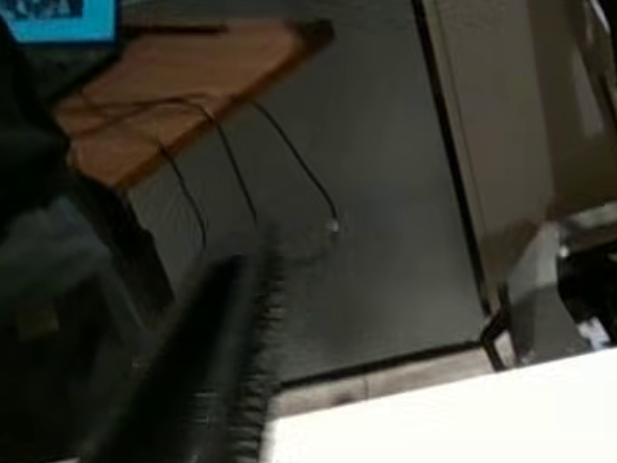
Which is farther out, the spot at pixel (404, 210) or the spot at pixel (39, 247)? spot at pixel (404, 210)
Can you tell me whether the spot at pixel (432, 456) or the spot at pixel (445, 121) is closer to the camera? spot at pixel (432, 456)
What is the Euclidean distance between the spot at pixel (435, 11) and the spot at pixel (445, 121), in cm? 19
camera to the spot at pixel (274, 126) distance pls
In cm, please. 171
